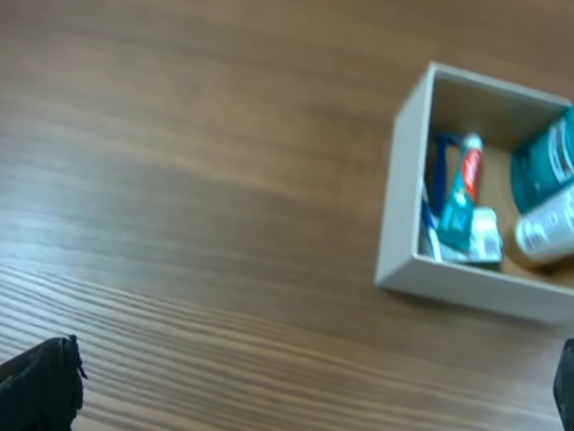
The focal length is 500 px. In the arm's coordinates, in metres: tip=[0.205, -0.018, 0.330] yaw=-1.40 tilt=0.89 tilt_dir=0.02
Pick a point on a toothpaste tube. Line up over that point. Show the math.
Toothpaste tube: pixel (454, 231)
Where the gripper would land: (241, 397)
Gap right in the picture ≈ 0.183 m
Gap up in the picture ≈ 0.143 m
Picture right, in the arm's axes = (cos(yaw), sin(yaw)) = (cos(-1.40), sin(-1.40)) = (0.170, -0.985)
Picture up, in the arm's axes = (-sin(yaw), cos(yaw)) = (0.985, 0.170)
Move = gap right * picture right + gap up * picture up = 0.183 * (0.170, -0.985) + 0.143 * (0.985, 0.170) = (0.172, -0.156) m
Goal = tip + move = (0.205, -0.018) + (0.172, -0.156) = (0.377, -0.174) m
Length of the move = sqrt(0.172^2 + (-0.156)^2) = 0.232 m
Lined up to begin with (within 0.02 m)? 0.232 >= 0.02, so no
